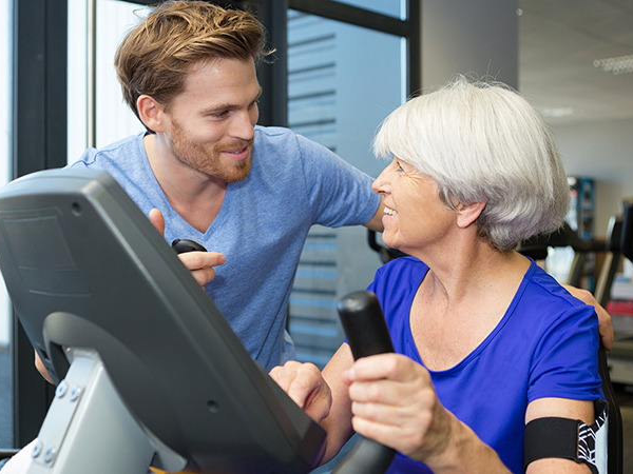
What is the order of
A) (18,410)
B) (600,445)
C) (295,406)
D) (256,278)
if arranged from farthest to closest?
(18,410) → (256,278) → (600,445) → (295,406)

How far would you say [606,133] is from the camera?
11082mm

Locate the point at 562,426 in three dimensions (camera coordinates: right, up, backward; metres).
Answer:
(0.32, -0.25, -0.89)

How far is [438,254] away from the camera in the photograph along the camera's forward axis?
1.16 m

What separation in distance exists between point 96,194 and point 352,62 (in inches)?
122

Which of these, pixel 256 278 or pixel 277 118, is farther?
pixel 277 118

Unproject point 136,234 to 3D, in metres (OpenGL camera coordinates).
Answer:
(-0.14, 0.00, -0.52)

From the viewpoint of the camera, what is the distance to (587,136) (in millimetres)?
11298

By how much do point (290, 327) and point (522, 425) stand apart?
2.23m

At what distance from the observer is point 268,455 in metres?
0.58

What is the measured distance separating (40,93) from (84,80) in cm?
19

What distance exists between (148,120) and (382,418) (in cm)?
98

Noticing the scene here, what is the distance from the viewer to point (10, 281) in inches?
26.6

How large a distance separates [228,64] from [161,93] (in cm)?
15

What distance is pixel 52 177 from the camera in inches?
22.0

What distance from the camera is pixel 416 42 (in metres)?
3.70

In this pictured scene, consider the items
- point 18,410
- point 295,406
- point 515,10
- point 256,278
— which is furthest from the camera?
point 515,10

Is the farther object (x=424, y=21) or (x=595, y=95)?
(x=595, y=95)

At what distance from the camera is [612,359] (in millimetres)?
4686

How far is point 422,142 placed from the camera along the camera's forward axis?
3.54 feet

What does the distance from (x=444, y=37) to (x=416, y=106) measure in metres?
2.97

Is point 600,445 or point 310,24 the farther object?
point 310,24

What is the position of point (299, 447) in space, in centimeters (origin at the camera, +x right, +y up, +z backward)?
(-1, -18, -58)
